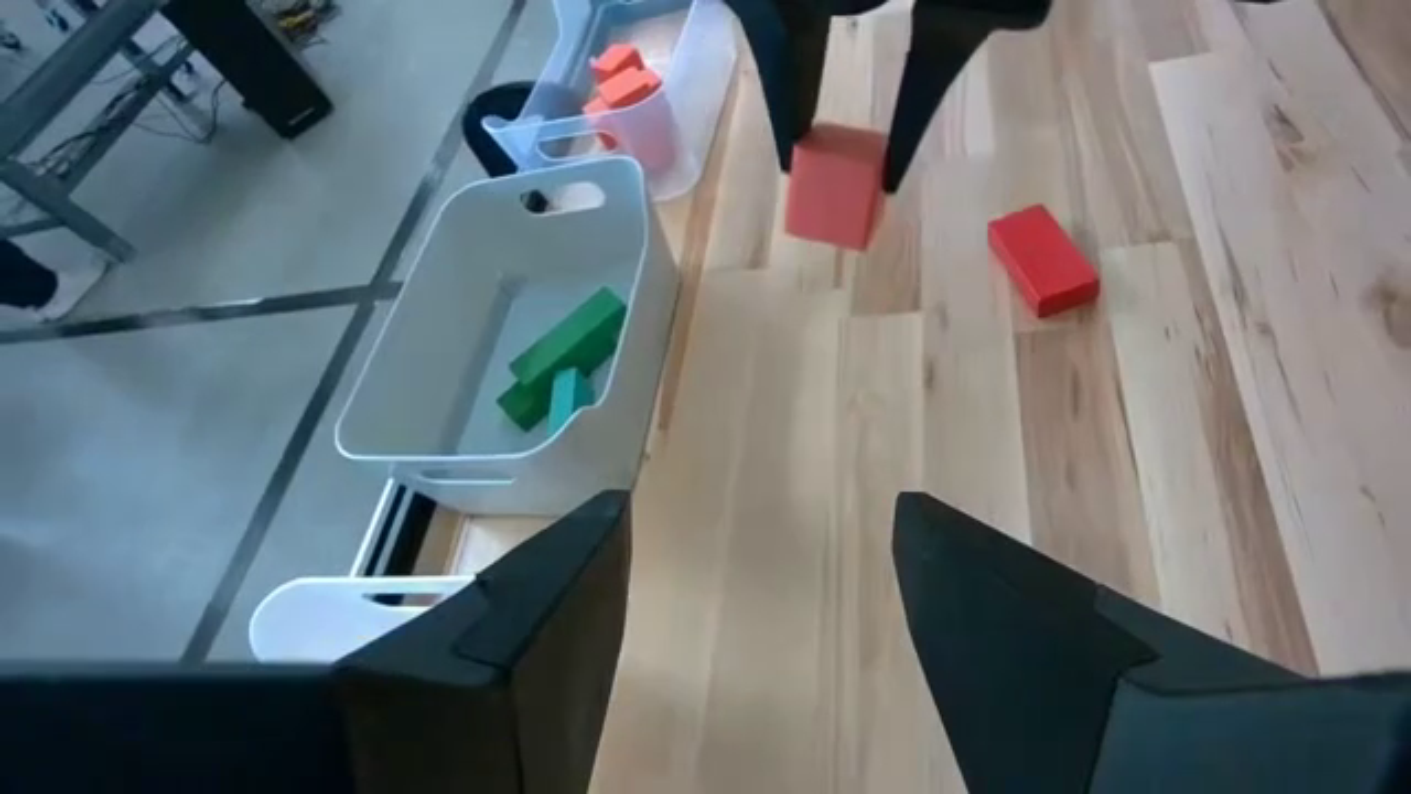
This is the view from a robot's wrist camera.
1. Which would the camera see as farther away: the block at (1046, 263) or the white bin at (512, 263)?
Probably the white bin.
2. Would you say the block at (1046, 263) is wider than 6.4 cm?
No
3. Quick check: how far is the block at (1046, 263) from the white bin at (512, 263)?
It comes to 328 mm.
